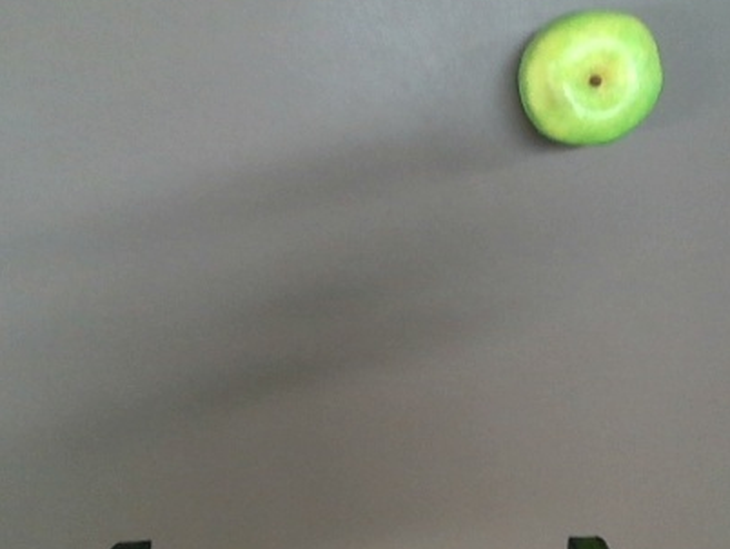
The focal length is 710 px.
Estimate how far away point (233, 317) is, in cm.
49.4
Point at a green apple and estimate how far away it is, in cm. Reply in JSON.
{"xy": [591, 66], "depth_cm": 39.1}
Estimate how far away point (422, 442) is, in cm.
52.3
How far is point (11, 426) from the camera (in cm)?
51.8
